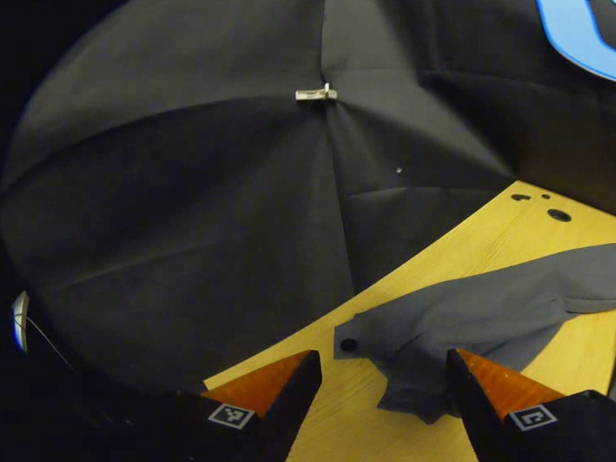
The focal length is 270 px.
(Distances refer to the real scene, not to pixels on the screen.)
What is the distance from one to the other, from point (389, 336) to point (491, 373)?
130mm

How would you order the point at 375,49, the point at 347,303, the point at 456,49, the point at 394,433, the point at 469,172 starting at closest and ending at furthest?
1. the point at 394,433
2. the point at 347,303
3. the point at 456,49
4. the point at 375,49
5. the point at 469,172

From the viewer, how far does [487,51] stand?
321 mm

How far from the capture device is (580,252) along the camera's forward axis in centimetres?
22.0

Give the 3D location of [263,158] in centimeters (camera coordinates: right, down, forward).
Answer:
(-10.1, -16.9, 53.4)

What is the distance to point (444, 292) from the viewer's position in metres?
0.238

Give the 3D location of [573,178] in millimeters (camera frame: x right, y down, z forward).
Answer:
(556, -144, 341)

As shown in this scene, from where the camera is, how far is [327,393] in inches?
7.35

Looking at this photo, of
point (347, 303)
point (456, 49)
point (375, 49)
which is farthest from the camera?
point (375, 49)

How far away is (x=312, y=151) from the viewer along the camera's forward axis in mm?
571

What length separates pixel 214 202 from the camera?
0.527 metres

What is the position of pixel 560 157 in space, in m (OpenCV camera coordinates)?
(0.512, -0.192, 0.344)

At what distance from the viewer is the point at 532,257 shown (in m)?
0.272

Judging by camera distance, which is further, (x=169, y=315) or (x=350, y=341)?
(x=169, y=315)

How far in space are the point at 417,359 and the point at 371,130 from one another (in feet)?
1.801

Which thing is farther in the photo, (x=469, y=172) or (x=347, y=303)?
(x=469, y=172)

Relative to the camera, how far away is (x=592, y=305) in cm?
14.8

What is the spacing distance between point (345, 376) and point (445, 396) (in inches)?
3.45

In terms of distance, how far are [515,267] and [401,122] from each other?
17.88 inches

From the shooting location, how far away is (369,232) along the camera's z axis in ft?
2.198

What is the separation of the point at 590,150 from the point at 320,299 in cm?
79.9

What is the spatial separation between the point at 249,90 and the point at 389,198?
0.440 m

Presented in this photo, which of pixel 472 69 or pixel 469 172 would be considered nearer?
pixel 472 69
